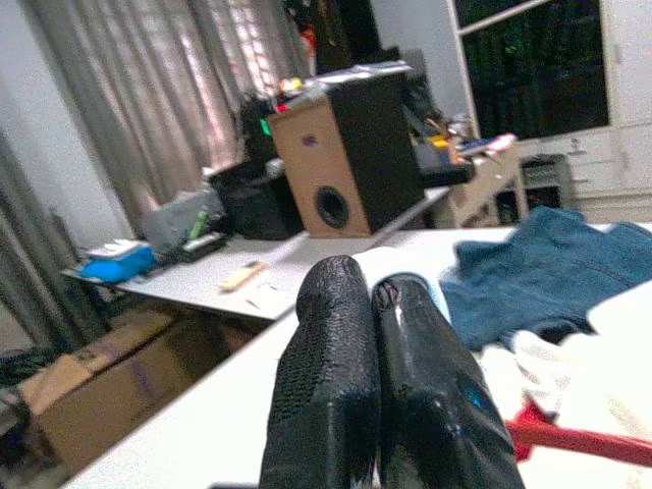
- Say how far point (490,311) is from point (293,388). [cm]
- 49.5cm
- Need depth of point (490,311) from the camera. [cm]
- 50.6cm
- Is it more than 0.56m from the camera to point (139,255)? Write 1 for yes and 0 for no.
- 1
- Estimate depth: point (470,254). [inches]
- 24.6in
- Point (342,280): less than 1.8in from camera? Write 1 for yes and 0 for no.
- 0
